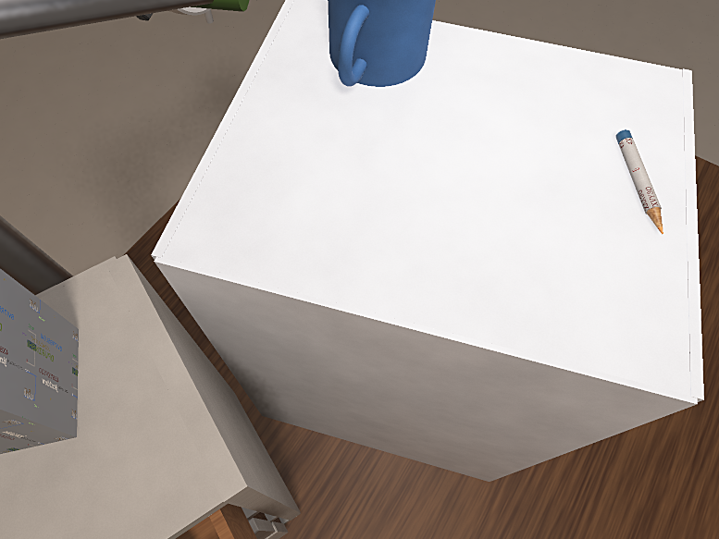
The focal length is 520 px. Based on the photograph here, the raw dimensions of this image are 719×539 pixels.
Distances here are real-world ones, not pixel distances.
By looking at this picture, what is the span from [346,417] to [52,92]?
185.2cm

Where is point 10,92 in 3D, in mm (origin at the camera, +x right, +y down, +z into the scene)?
(-1256, -637, 1852)

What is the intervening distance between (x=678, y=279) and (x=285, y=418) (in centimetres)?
53.5

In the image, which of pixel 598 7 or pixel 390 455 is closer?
pixel 390 455

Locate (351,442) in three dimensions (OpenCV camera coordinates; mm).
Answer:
(-12, 249, 744)

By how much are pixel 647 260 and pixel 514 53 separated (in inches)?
7.97

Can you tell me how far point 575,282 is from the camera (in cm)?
33.0

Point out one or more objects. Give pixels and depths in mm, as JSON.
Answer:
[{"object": "pen", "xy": [639, 177], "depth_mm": 359}, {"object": "mug", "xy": [380, 34], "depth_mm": 363}]

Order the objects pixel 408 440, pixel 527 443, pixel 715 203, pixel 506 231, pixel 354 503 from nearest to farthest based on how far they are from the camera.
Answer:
1. pixel 506 231
2. pixel 527 443
3. pixel 408 440
4. pixel 354 503
5. pixel 715 203

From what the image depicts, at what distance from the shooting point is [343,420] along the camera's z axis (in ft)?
2.03

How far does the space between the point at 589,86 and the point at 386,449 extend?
52.6 centimetres

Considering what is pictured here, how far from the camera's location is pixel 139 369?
1.148 feet

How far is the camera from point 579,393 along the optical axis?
1.087ft

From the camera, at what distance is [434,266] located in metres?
0.33

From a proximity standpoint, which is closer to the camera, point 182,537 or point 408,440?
point 182,537

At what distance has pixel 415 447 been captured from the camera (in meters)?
0.65

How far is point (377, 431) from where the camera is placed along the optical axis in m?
0.62

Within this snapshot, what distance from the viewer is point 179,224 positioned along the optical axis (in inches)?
13.51
